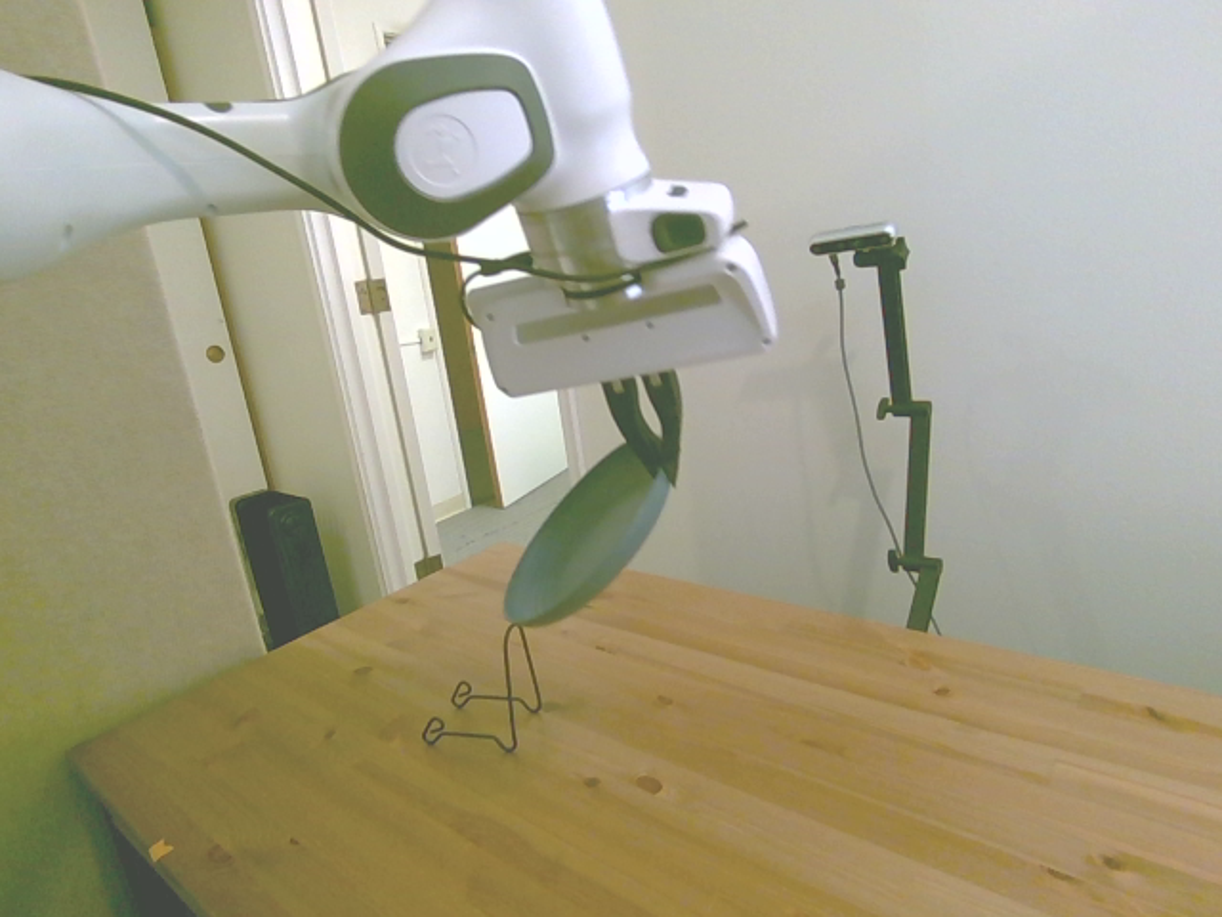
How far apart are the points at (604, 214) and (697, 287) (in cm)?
7.8
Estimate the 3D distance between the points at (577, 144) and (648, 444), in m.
0.215
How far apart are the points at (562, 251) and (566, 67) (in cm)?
9.7
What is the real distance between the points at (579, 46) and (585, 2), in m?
0.022
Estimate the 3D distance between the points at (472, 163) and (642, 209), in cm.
10.4
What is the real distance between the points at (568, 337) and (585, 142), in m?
0.130
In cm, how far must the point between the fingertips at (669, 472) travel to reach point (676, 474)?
1.4
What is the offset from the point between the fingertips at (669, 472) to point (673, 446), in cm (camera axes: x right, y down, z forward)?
0.1, -2.0, -2.6
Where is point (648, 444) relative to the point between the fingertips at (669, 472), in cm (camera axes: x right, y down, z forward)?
-1.7, -2.1, -2.3
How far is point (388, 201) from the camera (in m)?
0.377
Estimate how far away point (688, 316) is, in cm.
47.9
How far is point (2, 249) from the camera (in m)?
0.323
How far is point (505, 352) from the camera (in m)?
0.518
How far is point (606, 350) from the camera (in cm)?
50.3
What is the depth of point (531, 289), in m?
0.490
